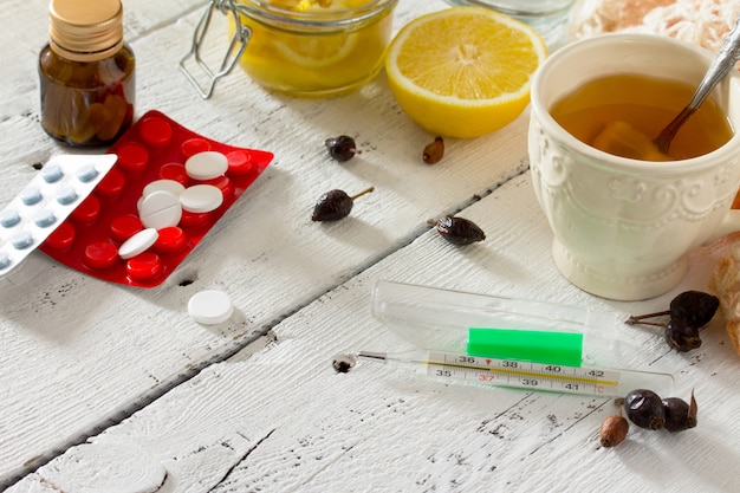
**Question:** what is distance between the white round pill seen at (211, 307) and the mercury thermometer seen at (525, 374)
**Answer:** Taking depth into account, the white round pill seen at (211, 307) and the mercury thermometer seen at (525, 374) are 11.7 centimetres apart.

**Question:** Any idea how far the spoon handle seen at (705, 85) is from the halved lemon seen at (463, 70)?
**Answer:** The segment joining the spoon handle seen at (705, 85) and the halved lemon seen at (463, 70) has a length of 11.8 centimetres.

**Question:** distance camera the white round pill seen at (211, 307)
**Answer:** The photo places the white round pill seen at (211, 307) at a depth of 59.0 centimetres.

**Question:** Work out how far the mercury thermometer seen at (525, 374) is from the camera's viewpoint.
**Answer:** In this image, the depth of the mercury thermometer seen at (525, 374) is roughly 57.5 centimetres.

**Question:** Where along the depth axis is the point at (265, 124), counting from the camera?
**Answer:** The point at (265, 124) appears at a camera distance of 67.4 centimetres.

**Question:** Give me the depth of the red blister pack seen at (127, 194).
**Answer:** From the viewpoint of this photo, the red blister pack seen at (127, 194) is 63.2 centimetres away.

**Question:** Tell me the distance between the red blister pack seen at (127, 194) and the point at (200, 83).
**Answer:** A straight line from the red blister pack seen at (127, 194) to the point at (200, 83) would be 8.1 centimetres long.

